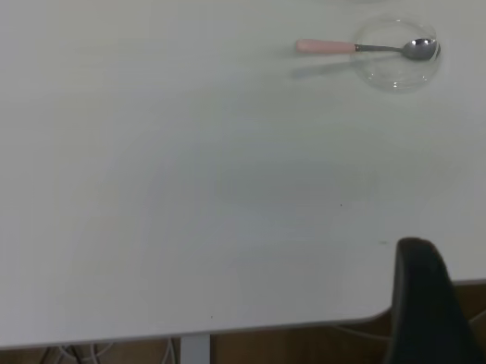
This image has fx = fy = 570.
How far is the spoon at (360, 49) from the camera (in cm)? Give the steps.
Physical size ~ 13.9 cm
Edges: (296, 49), (438, 49)
Apparent size = 438 - 296 = 142 px
Distance = focal length * physical size / apparent size = 570 * 13.9 / 142 = 55.8 cm
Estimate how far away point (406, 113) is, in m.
0.534
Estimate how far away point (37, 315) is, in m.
0.458
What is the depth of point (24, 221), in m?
0.491
